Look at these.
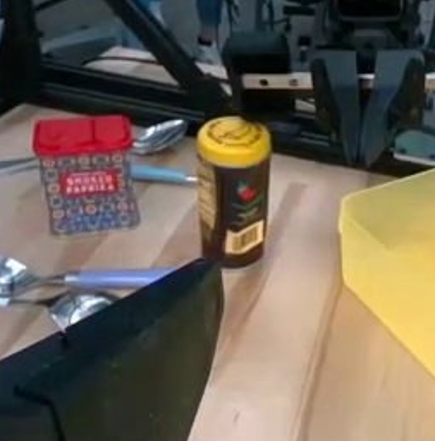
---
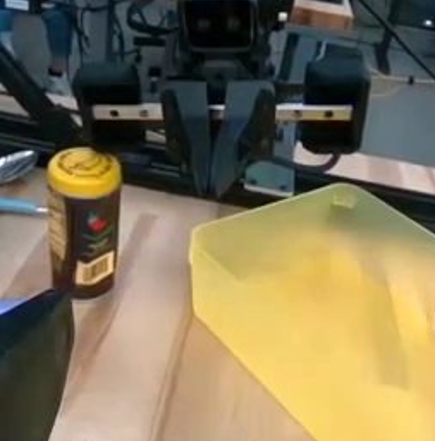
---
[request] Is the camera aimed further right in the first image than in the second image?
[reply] No.
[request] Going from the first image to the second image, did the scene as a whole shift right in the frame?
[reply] No.
